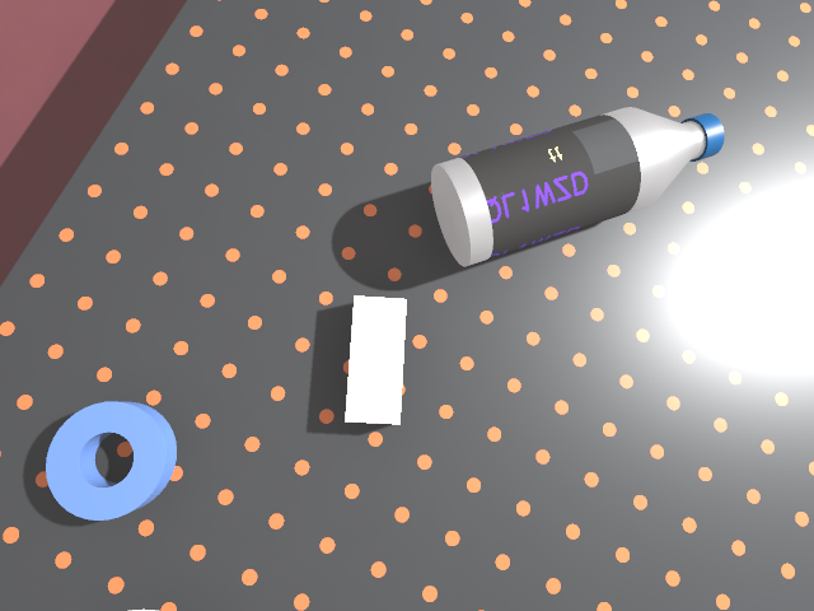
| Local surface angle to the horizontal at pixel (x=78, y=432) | 0° |
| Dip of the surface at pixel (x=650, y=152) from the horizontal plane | 16° |
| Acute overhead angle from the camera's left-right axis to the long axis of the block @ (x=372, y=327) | 87° |
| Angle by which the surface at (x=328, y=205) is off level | 0° |
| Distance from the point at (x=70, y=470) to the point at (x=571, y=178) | 0.347 meters |
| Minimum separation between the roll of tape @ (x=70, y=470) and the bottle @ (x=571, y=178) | 0.216 meters |
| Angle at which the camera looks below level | 78° |
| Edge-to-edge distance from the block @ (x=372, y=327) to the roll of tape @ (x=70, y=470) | 0.109 meters |
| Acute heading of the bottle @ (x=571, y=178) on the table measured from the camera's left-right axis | 20° |
